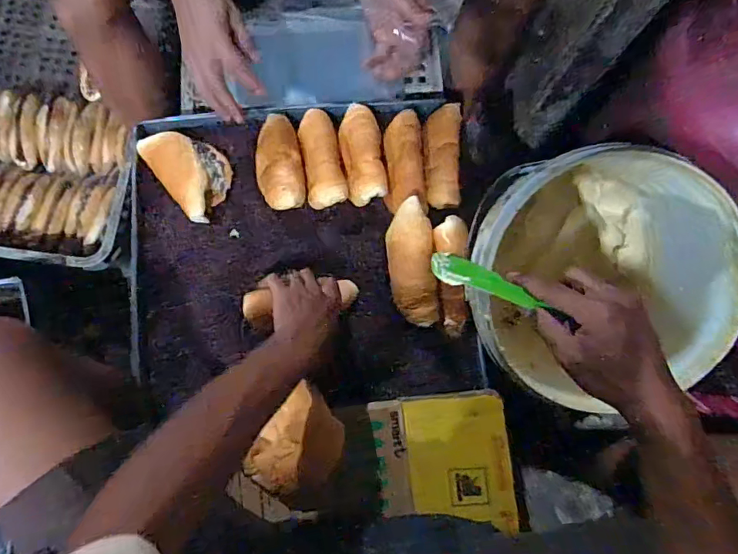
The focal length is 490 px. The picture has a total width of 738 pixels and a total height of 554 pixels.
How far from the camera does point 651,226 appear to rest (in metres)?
0.733

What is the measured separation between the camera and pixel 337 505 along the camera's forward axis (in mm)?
579

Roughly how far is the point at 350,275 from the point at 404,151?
179 millimetres

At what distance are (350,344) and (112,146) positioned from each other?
61.1 centimetres

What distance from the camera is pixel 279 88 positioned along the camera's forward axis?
2.504 feet

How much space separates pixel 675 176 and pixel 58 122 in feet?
3.283

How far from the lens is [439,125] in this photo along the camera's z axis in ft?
2.181

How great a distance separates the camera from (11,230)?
853 millimetres

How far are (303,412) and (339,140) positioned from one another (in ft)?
1.207

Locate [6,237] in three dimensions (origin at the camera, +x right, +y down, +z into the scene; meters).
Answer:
(-0.642, -0.070, 0.858)

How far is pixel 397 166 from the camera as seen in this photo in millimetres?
654

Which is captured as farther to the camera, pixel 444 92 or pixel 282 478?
pixel 444 92

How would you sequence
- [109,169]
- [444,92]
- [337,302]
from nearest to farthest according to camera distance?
1. [337,302]
2. [444,92]
3. [109,169]

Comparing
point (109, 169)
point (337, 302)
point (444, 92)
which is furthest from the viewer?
point (109, 169)

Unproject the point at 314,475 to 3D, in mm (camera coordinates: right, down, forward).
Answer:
(-65, 237, 581)

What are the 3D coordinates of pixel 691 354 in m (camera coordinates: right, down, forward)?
(0.441, 0.106, 0.682)

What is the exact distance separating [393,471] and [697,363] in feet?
1.438

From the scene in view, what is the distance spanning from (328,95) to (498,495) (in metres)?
0.629

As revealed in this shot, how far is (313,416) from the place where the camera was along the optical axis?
594mm

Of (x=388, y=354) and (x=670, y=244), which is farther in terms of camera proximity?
(x=670, y=244)

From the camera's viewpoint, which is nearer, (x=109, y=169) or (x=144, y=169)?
(x=144, y=169)

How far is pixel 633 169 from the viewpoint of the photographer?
2.135 ft

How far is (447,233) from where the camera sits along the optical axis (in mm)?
594
